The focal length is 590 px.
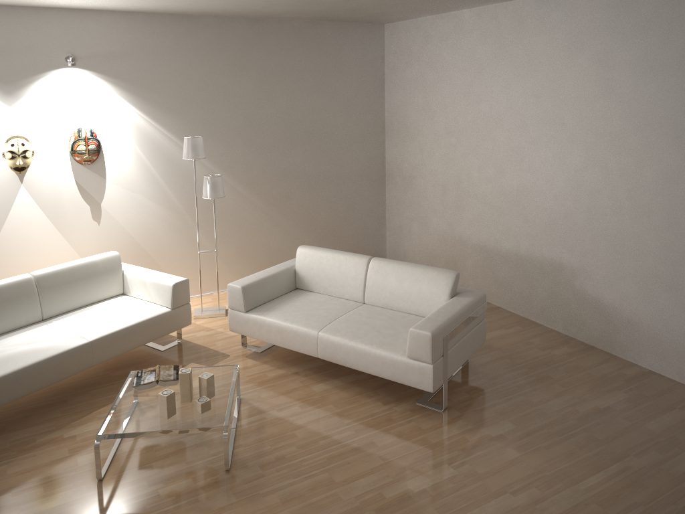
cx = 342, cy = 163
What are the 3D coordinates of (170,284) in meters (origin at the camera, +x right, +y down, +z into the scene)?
(-1.35, 0.95, 4.59)

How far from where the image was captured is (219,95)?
19.3ft

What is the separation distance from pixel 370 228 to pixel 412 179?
0.85 meters

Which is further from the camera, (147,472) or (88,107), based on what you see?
(88,107)

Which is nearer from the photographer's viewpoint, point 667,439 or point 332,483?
point 332,483

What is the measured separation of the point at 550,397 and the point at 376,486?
1472mm

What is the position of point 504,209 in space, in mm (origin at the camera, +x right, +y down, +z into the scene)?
(1489, 427, 5375)

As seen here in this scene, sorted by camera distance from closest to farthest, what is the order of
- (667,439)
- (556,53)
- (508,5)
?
1. (667,439)
2. (556,53)
3. (508,5)

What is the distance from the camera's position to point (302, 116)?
6360 mm

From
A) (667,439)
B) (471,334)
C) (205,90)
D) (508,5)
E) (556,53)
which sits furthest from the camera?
(205,90)

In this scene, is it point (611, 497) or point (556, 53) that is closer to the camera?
point (611, 497)

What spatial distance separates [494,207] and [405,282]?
1.54 meters

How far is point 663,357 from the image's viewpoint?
4162mm

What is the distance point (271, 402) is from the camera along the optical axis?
3.90 meters

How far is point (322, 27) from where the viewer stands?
6.38 metres

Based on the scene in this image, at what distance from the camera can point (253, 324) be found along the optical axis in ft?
14.5

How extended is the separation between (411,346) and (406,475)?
75 cm

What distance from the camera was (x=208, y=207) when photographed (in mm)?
5924

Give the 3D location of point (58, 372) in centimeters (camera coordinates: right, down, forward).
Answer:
(-185, 137, 383)

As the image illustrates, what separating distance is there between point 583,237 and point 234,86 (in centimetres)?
355

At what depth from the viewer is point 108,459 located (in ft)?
10.9

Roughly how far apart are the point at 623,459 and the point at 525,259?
2116 mm

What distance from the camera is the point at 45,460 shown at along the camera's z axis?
3.32m
